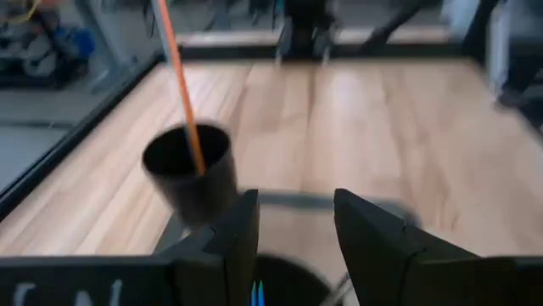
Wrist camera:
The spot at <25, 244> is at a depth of 328 mm.
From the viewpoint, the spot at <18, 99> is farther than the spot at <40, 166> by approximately 2245 mm.
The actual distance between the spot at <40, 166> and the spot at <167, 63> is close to 386 mm.
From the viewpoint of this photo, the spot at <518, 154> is 376 mm away.
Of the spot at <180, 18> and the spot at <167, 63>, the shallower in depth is the spot at <167, 63>.
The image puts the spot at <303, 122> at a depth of 465 mm.
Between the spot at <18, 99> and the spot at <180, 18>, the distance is 1808 mm.
